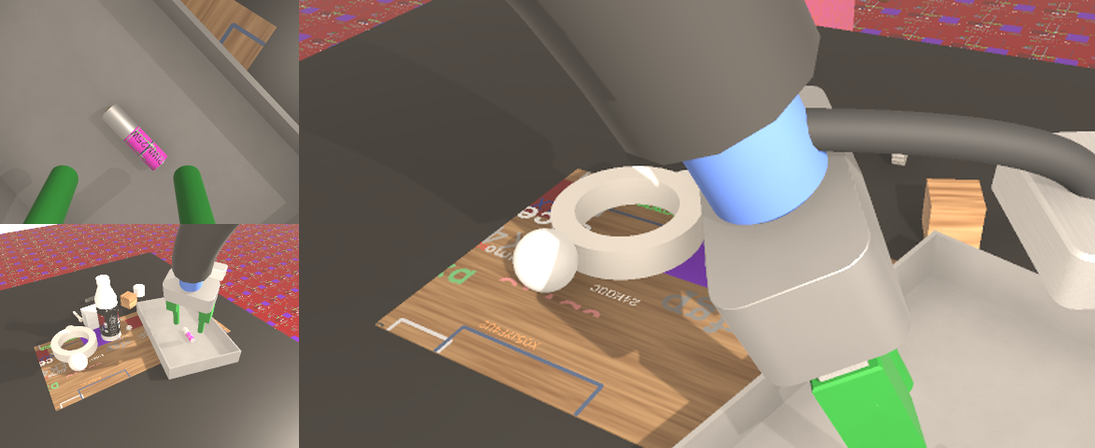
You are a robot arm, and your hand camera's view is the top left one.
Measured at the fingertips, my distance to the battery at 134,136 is 3.6 cm.
